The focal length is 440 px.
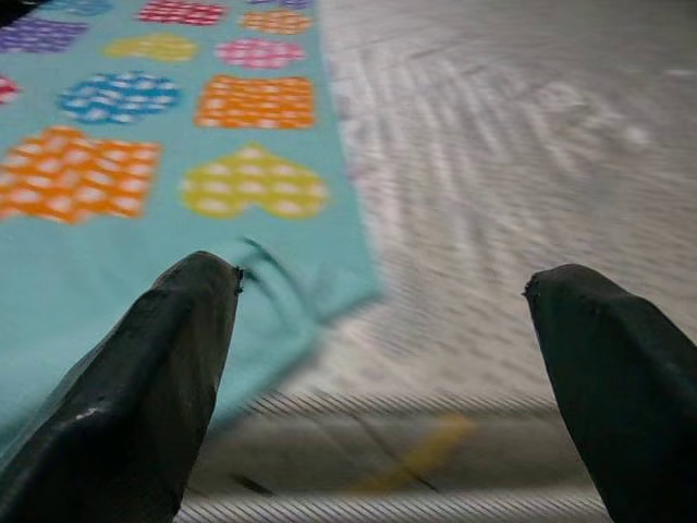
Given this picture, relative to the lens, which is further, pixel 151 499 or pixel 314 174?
pixel 314 174

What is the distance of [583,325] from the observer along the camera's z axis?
8.0cm

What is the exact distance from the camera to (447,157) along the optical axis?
494 millimetres

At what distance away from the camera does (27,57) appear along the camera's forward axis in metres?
0.571

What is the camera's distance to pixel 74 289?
0.296 meters

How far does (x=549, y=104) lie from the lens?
0.638 metres

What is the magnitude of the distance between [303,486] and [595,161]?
47.7 centimetres

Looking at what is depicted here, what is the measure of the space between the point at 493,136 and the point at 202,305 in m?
0.529

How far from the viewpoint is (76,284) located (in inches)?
11.77

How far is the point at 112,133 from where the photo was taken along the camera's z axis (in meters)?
0.453

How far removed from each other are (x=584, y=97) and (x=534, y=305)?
699 mm

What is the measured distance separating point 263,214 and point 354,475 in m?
0.218

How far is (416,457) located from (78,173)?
1.196ft

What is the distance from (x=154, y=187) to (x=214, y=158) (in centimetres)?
6.9

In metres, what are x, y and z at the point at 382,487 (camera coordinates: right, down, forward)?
(0.020, 0.141, 0.273)

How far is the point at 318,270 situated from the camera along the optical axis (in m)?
0.335

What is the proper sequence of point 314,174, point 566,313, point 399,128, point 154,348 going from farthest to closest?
point 399,128 → point 314,174 → point 566,313 → point 154,348

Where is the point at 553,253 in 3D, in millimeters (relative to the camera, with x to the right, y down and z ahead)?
(178, -4, 387)

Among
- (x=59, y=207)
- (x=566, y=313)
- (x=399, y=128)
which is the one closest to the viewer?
(x=566, y=313)

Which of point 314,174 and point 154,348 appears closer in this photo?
point 154,348

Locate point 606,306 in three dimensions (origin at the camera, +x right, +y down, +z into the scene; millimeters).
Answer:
(43, 8, 75)

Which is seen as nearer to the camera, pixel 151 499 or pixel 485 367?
pixel 151 499

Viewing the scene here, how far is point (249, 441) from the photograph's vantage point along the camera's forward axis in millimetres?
252
